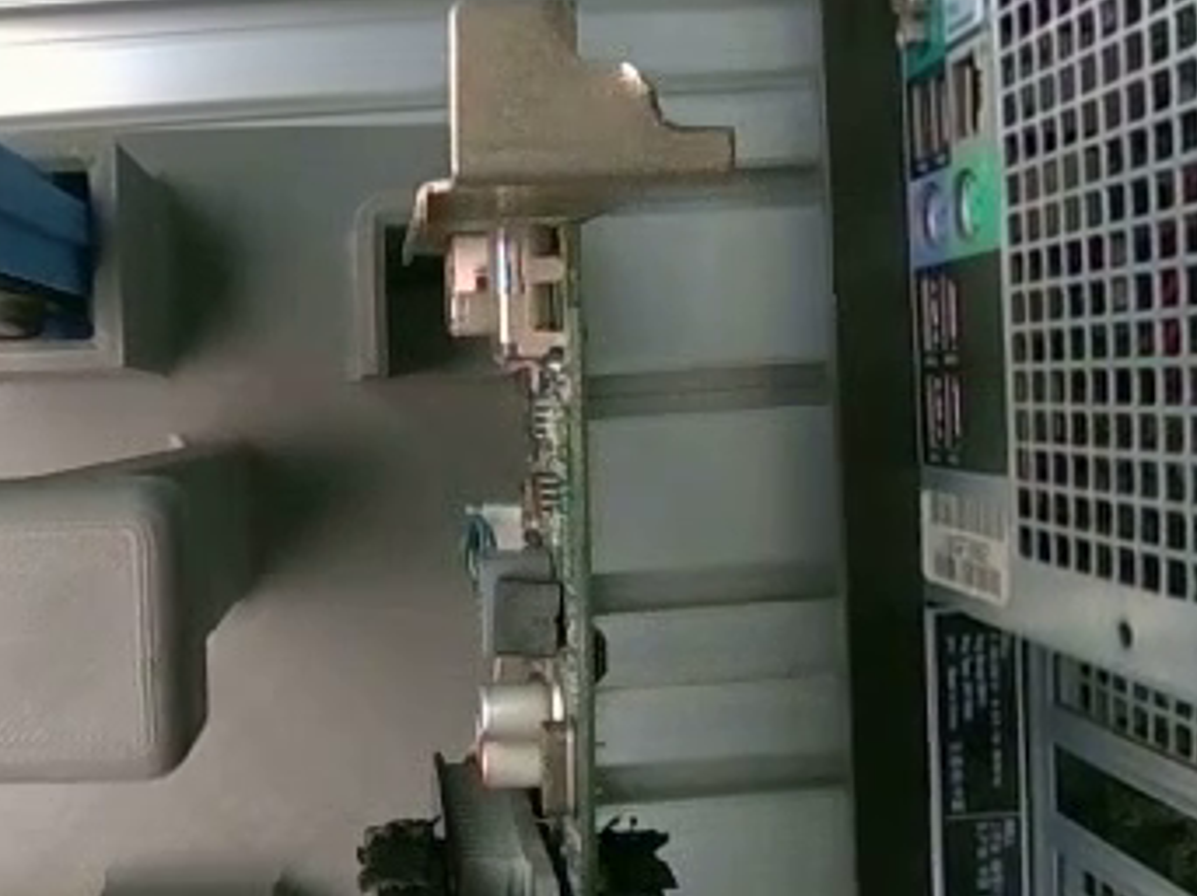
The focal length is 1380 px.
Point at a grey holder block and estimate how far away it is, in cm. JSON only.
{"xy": [57, 603], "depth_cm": 13.1}
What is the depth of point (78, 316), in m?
0.233
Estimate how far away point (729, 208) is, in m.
0.273
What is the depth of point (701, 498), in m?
0.278
